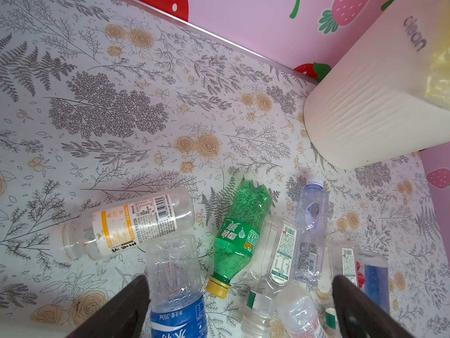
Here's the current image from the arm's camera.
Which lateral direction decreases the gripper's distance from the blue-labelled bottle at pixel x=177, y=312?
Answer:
Left
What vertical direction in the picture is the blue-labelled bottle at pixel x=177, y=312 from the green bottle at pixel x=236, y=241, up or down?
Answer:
Down
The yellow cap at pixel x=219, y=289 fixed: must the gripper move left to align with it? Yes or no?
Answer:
Yes
